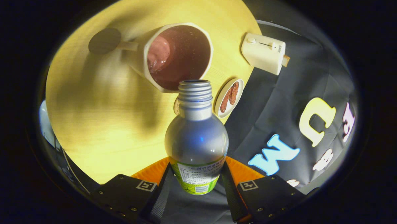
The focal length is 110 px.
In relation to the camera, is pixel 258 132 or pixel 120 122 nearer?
pixel 120 122

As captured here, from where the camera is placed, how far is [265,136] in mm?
616

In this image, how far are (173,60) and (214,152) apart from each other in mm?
168

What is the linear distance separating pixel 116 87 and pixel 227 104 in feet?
1.460

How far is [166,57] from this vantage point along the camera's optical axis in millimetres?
170

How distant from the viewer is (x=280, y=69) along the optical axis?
35.5 centimetres

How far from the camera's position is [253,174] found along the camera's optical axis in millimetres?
82

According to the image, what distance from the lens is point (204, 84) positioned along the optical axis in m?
0.079

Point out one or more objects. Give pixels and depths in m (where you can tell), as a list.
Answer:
- dark round coaster [105,41]
- round yellow wooden table [92,116]
- white boxy appliance [263,53]: 0.283 m
- white angular cup [178,55]: 0.152 m
- small white plate [229,97]
- silver bottle [197,140]: 0.082 m

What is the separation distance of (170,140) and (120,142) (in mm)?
201

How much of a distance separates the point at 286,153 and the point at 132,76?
906mm

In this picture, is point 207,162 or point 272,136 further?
point 272,136

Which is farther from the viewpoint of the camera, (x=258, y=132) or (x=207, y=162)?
(x=258, y=132)

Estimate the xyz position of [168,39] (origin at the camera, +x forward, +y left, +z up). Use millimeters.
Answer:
(138, 50, 140)

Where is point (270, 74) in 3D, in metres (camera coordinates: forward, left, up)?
(0.568, -0.484, 0.287)

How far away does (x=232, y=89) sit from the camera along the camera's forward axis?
437mm

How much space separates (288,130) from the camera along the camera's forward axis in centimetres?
52.4

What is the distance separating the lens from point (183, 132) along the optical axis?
85 millimetres
